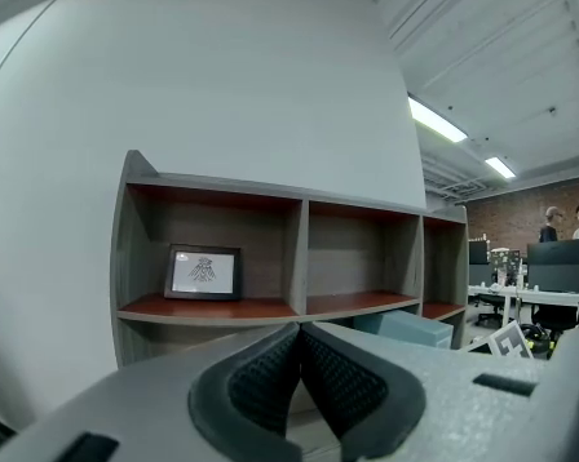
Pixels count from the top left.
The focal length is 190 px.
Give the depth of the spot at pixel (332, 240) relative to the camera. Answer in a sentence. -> The spot at pixel (332, 240) appears at a camera distance of 48.6 cm.
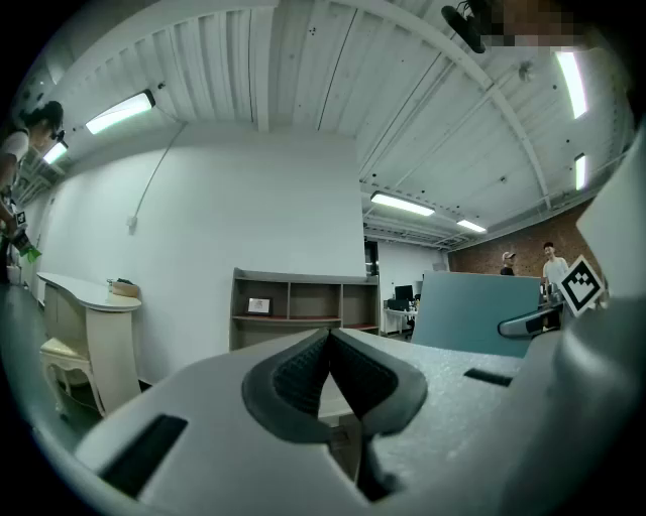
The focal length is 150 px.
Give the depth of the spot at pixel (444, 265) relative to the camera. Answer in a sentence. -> The spot at pixel (444, 265) appears at a camera distance of 459.6 cm.
